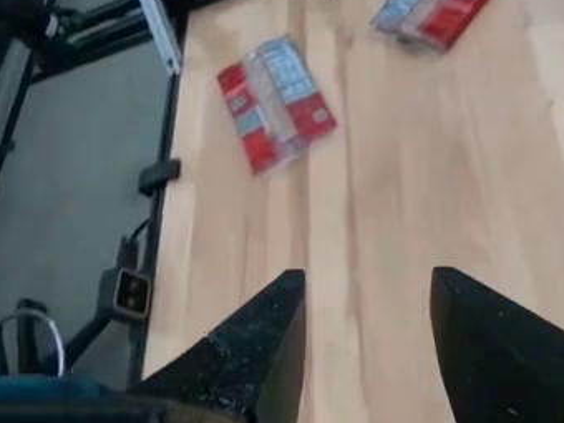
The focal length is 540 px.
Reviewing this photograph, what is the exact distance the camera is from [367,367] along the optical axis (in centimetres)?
44.0

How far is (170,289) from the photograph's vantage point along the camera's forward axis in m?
0.570

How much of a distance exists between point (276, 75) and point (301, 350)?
1.781 ft

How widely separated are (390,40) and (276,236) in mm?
247

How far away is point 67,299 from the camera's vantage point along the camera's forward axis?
5.879 feet

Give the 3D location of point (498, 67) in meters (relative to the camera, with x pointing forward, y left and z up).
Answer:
(0.498, -0.207, 0.138)

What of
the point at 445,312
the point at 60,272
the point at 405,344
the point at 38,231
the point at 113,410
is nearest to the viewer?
the point at 113,410

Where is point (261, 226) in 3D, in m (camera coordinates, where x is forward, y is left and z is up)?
(0.549, 0.020, -0.015)

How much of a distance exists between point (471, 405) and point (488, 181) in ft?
1.331

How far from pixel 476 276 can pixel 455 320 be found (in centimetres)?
36.6

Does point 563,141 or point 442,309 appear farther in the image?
point 563,141

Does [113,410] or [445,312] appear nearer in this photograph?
[113,410]

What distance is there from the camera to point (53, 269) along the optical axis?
6.205 feet

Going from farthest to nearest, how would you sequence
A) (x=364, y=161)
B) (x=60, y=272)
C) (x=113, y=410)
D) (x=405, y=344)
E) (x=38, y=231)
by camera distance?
(x=38, y=231)
(x=60, y=272)
(x=364, y=161)
(x=405, y=344)
(x=113, y=410)

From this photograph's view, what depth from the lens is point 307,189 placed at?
541 mm

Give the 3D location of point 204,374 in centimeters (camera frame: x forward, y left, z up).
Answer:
(6.4, 0.9, -1.9)

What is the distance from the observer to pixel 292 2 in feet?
2.211

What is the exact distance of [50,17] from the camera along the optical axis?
829 mm

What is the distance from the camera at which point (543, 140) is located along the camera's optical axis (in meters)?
0.449

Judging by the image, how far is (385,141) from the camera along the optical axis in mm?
523

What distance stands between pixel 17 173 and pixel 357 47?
204.1cm

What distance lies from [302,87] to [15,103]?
233.1cm

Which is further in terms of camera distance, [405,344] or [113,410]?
[405,344]
